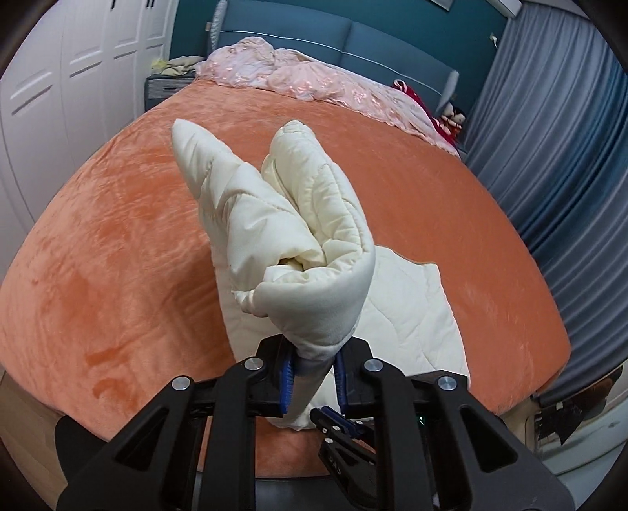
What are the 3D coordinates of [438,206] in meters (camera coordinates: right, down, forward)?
(0.408, -0.158, 0.702)

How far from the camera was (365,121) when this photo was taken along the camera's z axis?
1.096 meters

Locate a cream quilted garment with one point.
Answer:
(298, 219)

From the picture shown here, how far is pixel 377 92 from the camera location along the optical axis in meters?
1.203

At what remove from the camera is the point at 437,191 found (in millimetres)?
786

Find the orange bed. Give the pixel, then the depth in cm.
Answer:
[117,256], 29.9 cm

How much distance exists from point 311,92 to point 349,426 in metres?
1.377

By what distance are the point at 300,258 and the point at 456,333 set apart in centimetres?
42.0

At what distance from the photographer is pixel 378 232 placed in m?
0.517

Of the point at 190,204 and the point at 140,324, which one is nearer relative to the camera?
the point at 140,324

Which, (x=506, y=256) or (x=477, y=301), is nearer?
(x=477, y=301)

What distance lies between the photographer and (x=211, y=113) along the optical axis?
28.26 inches

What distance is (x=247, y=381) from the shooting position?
0.069m

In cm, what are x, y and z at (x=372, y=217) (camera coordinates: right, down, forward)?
(13.6, -8.6, 54.4)

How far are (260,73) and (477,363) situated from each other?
1.518 meters

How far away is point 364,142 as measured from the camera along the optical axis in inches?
34.22

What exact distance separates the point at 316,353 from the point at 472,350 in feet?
1.478

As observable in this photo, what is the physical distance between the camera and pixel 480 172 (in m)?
1.560

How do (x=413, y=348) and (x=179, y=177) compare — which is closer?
(x=413, y=348)

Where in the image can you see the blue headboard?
(353, 35)

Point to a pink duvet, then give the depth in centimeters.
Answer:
(298,74), 107.4 centimeters
